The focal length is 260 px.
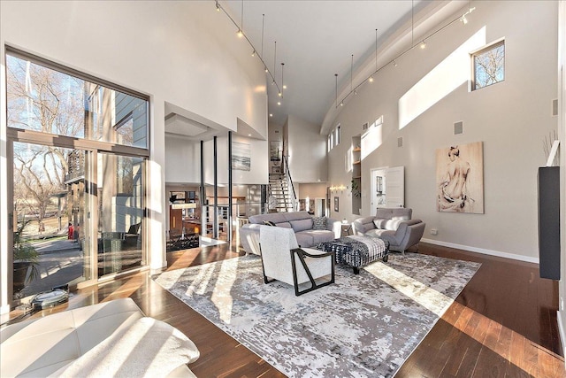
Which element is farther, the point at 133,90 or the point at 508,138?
the point at 508,138

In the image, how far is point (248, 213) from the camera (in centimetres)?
1140

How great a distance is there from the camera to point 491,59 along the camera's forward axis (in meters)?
5.79

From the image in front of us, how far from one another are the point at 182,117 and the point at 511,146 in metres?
7.32

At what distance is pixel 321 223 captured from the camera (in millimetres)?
6594

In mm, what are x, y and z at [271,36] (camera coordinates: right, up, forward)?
(-327, 4160, 7062)

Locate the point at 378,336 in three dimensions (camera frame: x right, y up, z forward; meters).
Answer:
(0.90, -1.40, 2.44)

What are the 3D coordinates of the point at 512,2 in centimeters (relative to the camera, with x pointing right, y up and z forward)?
(468, 381, 527)

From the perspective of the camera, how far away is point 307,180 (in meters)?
13.4

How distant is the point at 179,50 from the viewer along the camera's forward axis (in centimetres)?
516

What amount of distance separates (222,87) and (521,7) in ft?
21.5

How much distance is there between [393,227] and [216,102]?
525 cm

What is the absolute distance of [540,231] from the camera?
258cm

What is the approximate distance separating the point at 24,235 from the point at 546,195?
5958 mm

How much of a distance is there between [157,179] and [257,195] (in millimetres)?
7480

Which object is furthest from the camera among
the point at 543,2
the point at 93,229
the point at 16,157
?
the point at 543,2

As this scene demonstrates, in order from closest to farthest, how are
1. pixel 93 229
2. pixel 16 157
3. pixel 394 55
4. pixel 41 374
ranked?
pixel 41 374 → pixel 16 157 → pixel 93 229 → pixel 394 55

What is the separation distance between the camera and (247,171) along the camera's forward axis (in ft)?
31.5

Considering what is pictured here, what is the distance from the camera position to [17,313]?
300 centimetres

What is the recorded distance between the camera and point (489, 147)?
5.72m

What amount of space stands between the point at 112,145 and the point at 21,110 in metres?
1.15

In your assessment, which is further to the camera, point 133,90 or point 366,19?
point 366,19
